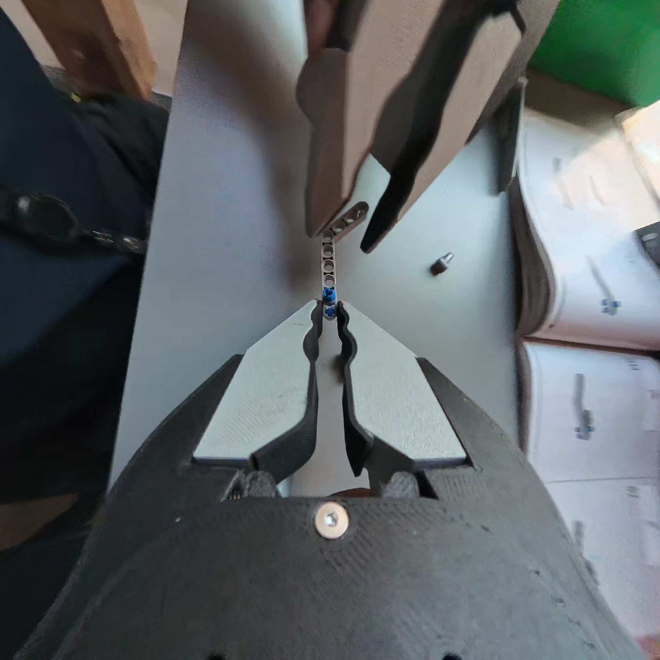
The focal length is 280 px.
In this image, the depth of the grey desk @ x=228, y=221 is roughly 15.7 cm.
In this image, the depth of the spot at pixel x=500, y=188 is roughly 21.1 cm.
In this image, the depth of the spot at pixel x=102, y=367 is roughly 21.9 cm.
In this image, the depth of the short dark pin @ x=441, y=265 is roughly 18.0 cm.
In this image, the depth of the spot at pixel x=581, y=6 is roughly 19.2 cm.
In this image, the depth of the spot at pixel x=194, y=357 is roughly 14.3 cm.
